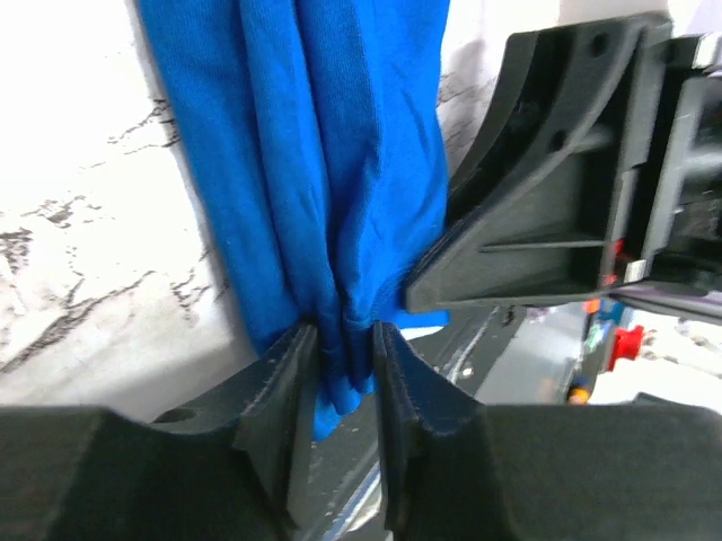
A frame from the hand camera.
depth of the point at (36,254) 0.085 metres.
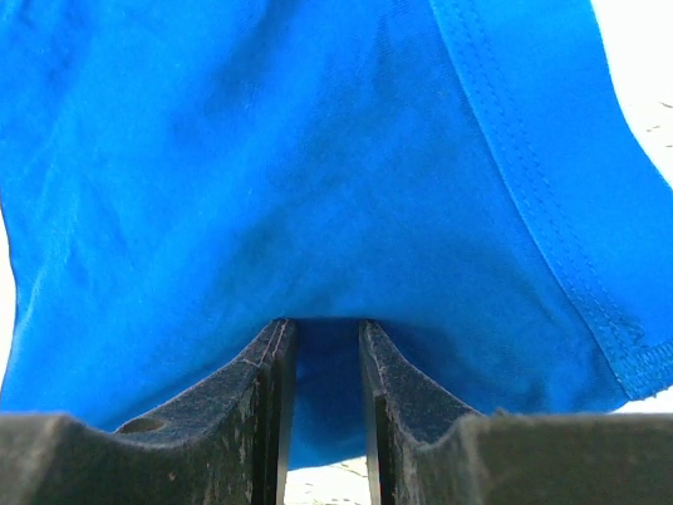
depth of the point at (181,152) 0.149 metres.
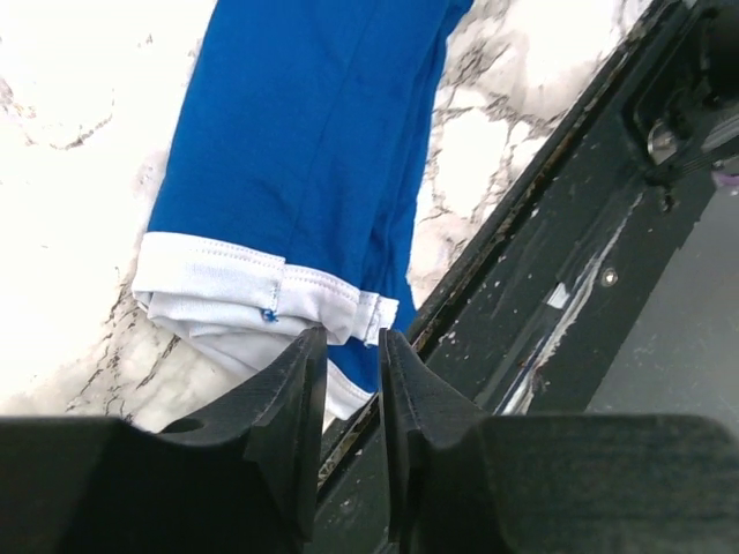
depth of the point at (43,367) 0.151 metres.
